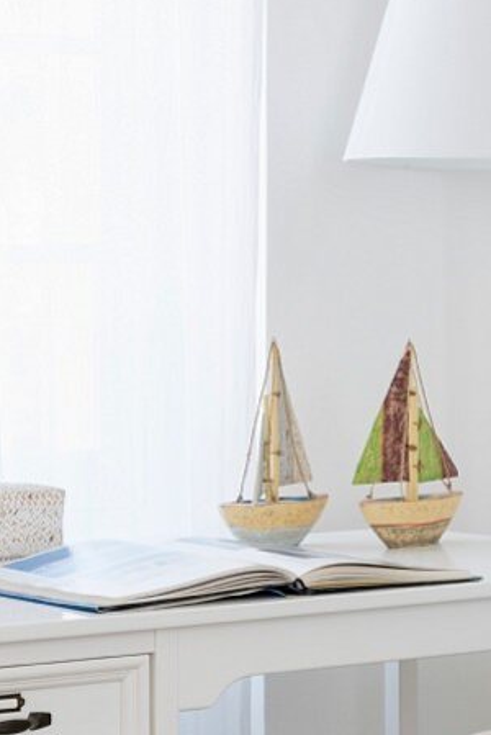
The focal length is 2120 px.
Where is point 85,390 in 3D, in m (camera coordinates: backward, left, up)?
(-2.69, 0.20, -0.03)

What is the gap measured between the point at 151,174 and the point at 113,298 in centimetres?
17

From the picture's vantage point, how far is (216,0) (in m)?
2.81

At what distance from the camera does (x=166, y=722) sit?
2117 millimetres

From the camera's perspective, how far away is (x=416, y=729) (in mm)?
2790

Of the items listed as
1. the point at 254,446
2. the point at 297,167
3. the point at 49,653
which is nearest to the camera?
the point at 49,653

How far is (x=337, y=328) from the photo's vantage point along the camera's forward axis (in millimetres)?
2942

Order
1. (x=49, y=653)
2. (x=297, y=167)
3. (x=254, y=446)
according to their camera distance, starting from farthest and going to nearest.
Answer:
(x=297, y=167) → (x=254, y=446) → (x=49, y=653)

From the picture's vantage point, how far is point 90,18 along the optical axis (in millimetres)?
2706

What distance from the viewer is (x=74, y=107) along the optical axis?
269 centimetres

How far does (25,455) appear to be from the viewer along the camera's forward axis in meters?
2.64

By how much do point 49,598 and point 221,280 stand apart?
77 cm

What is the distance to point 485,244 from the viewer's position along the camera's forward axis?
307 centimetres

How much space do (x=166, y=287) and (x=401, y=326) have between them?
1.37ft

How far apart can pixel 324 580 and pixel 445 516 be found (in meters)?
0.40

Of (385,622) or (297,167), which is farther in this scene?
(297,167)

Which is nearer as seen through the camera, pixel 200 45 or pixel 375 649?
pixel 375 649

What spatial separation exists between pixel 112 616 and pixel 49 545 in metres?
0.33

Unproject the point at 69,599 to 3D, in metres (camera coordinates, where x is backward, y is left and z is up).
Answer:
(-2.10, 0.17, -0.23)

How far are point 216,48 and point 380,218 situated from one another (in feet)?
1.16

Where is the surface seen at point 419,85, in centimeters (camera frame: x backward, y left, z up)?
(-265, -22, 35)

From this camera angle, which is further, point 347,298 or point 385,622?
point 347,298

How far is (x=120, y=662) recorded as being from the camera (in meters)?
2.08
